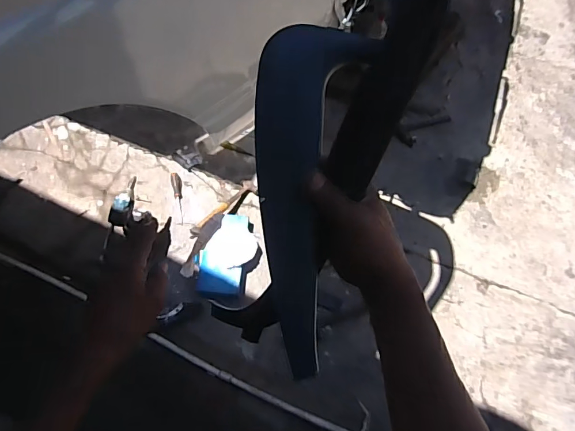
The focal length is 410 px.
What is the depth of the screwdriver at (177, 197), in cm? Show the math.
Edge pixels: (170, 172), (183, 222)
Actual size across the line of sight: about 20.7 cm
Size in pixels = sqrt((183 - 170)^2 + (222 - 172)^2) = 52 px
Depth = focal length * actual size / size in pixels = 410 * 20.7 / 52 = 163.2 cm
